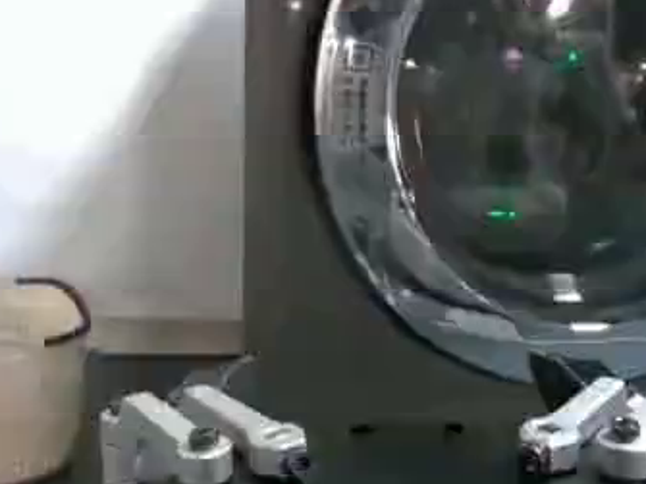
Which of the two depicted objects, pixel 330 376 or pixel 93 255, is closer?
pixel 330 376

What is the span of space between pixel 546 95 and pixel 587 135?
6.1cm

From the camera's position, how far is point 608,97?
2.078 feet

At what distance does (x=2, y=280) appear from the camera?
1.225 m

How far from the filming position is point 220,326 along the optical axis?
1580mm

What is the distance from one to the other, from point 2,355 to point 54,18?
87.9cm

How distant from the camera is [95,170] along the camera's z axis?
4.976ft

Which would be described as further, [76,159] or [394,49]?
[76,159]

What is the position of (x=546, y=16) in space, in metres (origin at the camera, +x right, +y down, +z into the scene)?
(0.225, -0.227, 0.616)

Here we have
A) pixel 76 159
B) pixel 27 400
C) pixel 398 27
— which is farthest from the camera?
pixel 76 159

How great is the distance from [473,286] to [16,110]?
1.265 meters

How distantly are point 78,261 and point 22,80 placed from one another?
43.3 centimetres

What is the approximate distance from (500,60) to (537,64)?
0.127ft

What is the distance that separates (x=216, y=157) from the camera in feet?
4.945

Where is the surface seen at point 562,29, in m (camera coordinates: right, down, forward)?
(0.242, -0.215, 0.620)

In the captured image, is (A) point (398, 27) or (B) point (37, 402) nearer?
(A) point (398, 27)

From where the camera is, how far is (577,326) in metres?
0.619

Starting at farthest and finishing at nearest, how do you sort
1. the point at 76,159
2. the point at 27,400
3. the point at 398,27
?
the point at 76,159 → the point at 27,400 → the point at 398,27

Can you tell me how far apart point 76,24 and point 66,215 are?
0.437 metres

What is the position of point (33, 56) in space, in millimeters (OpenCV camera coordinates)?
(-650, -419, 1469)

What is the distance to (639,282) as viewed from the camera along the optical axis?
64.6 cm

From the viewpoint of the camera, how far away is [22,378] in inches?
35.81

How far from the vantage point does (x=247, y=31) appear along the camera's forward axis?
635mm
